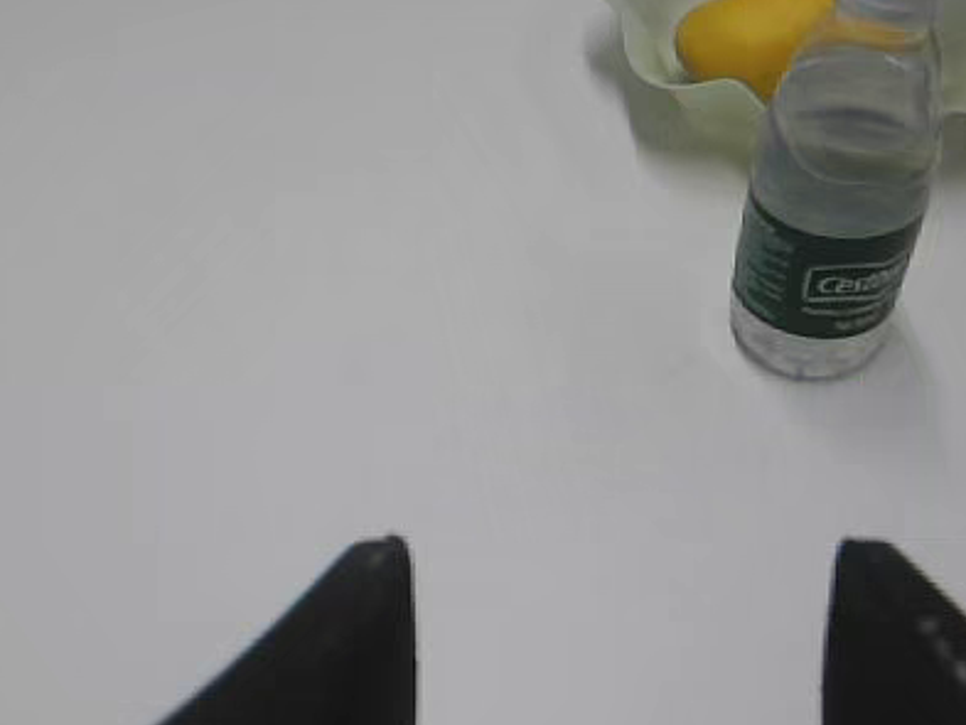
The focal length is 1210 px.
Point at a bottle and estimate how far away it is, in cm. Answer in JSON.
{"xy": [849, 143], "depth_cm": 37.4}
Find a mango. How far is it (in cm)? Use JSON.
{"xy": [746, 33], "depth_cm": 52.8}
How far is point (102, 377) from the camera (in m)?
0.440
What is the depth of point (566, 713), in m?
0.361
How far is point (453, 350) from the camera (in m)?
0.456
